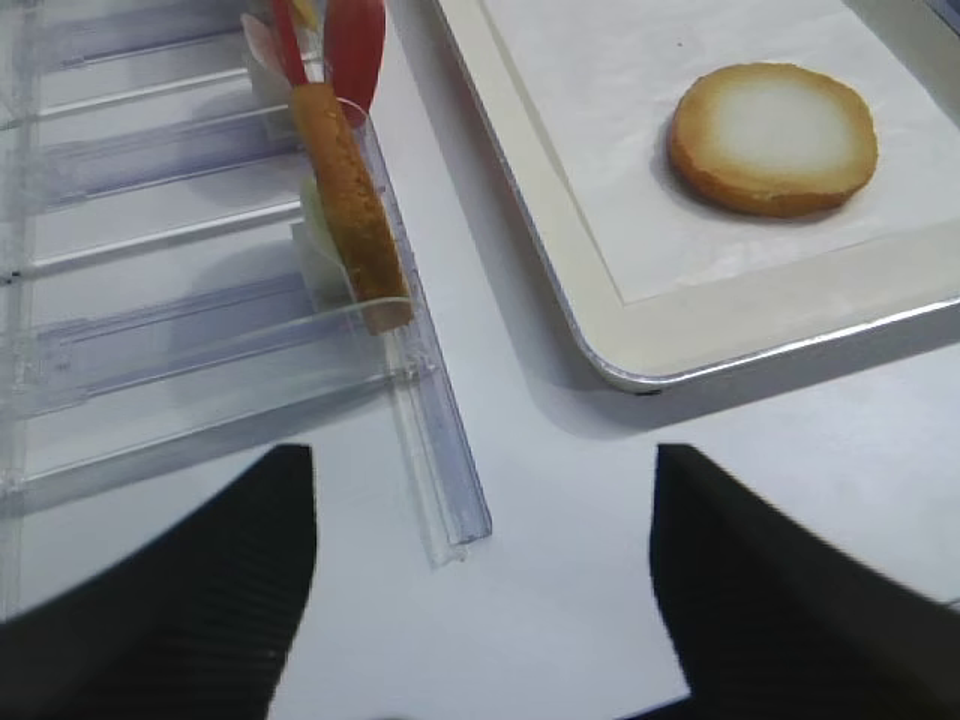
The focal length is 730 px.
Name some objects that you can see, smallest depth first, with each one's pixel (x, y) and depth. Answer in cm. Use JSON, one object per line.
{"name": "white tray", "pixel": [674, 336], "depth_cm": 31.7}
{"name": "red tomato slice", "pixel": [291, 62], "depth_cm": 32.7}
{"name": "red tomato slice", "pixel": [354, 30], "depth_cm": 33.6}
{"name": "round bread bun", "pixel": [761, 138], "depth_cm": 35.6}
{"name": "white paper sheet", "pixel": [605, 80], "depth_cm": 40.3}

